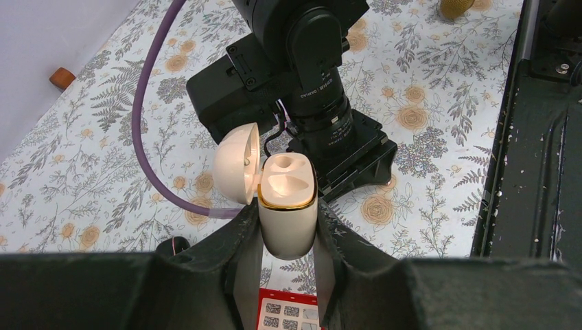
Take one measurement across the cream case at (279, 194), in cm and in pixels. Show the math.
Actual span ≈ 5.2 cm
Edges: (229, 133), (314, 236)
Apparent span = √((314 − 229)² + (236 − 133)²) = 134 px
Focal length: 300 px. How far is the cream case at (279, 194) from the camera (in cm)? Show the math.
Depth = focal length × actual span ÷ apparent span = 300 × 5.2 ÷ 134 = 11.6 cm
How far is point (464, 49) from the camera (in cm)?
45.6
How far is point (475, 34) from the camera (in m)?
0.465
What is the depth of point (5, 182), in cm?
47.1
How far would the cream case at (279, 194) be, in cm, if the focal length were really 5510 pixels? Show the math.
Depth = focal length × actual span ÷ apparent span = 5510 × 5.2 ÷ 134 = 213.8 cm
